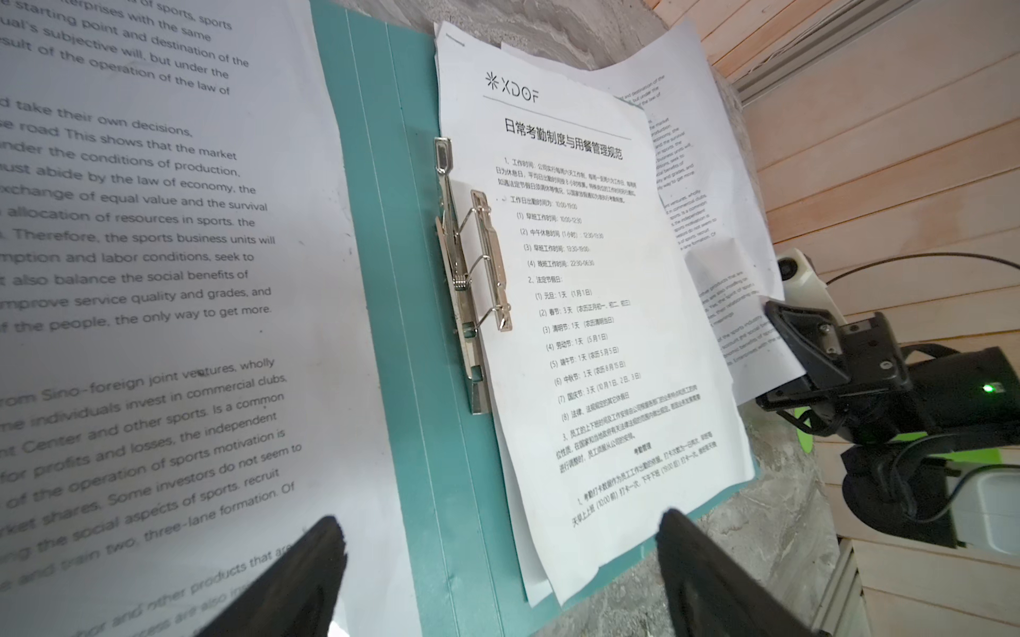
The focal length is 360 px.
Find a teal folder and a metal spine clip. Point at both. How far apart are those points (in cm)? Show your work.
Teal folder: pixel (377, 58), depth ~ 18.7 cm
Metal spine clip: pixel (448, 229), depth ~ 18.7 cm
Difference across the image ~ 9.1 cm
Depth difference = 18.7 - 18.7 = 0.0 cm
Total distance = sqrt(difference across the image**2 + depth difference**2) = sqrt(9.1**2 + 0.0**2) = 9.1 cm
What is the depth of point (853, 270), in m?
0.550
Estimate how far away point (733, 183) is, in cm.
35.1
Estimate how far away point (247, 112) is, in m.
0.147
